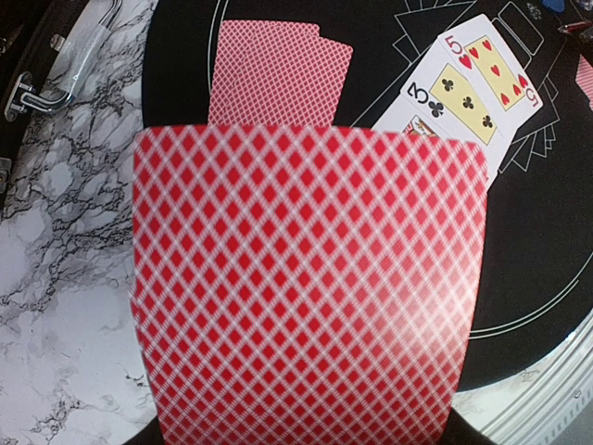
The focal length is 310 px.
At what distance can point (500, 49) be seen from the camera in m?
0.183

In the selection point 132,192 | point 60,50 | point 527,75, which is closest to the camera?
point 132,192

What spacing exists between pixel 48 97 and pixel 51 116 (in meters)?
0.016

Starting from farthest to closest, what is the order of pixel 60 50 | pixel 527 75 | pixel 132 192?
pixel 527 75 → pixel 60 50 → pixel 132 192

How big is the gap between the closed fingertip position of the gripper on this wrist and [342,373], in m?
0.048

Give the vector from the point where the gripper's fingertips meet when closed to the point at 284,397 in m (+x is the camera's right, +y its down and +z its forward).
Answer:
(-0.004, -0.021, -0.039)

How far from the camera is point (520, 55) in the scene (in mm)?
185

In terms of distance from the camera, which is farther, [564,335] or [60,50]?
[564,335]

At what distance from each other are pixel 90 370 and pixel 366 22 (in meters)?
0.313

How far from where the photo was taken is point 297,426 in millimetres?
55

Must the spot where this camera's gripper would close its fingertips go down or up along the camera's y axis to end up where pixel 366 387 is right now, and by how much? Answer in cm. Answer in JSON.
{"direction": "up", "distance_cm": 2.3}

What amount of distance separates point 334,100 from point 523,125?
0.489ft

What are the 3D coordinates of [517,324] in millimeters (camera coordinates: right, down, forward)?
(170, 76, 199)

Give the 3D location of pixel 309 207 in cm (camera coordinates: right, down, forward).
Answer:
(0.1, -0.3, 4.9)

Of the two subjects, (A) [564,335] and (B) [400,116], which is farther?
(A) [564,335]

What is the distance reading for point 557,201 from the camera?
19.5 cm

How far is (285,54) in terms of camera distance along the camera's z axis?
17.2 cm

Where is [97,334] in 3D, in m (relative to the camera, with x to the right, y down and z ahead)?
(-0.142, 0.073, 0.178)

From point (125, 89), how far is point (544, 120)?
0.311 m

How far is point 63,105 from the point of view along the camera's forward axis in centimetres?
15.8

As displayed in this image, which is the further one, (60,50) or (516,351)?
(516,351)

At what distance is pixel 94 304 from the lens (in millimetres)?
176

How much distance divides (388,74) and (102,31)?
0.195 m

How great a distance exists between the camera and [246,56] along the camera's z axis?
0.560ft

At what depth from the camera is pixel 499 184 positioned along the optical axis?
0.189 meters

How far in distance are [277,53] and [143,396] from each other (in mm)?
249

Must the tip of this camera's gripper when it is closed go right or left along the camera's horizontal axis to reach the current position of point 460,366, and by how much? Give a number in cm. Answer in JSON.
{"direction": "right", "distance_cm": 3.2}
